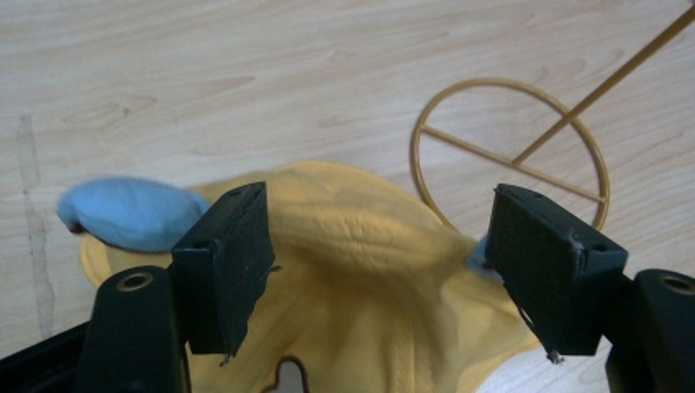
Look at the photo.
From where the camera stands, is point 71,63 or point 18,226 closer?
Point 18,226
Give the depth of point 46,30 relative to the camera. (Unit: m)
Roughly 0.26 m
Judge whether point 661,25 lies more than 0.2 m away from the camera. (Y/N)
Y
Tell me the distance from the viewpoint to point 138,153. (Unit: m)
Roughly 0.24 m
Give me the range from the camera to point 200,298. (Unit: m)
Roughly 0.07 m
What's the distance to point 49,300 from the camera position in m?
Roughly 0.20 m
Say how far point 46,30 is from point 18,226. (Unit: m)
Roughly 0.15 m
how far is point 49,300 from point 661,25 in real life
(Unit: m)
Roughly 0.56 m
